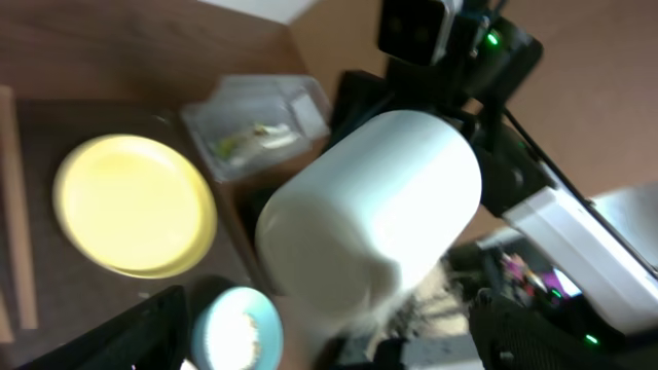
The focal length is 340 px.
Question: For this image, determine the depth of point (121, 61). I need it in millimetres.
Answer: 482 millimetres, roughly.

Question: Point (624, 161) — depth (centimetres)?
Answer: Looks like 64.7 centimetres.

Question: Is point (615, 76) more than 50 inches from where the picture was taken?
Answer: No

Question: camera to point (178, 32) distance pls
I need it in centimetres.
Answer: Somewhere near 60.3 centimetres.

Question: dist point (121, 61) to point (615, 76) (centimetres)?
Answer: 87.0 centimetres or so.

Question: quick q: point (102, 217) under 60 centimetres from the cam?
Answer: Yes

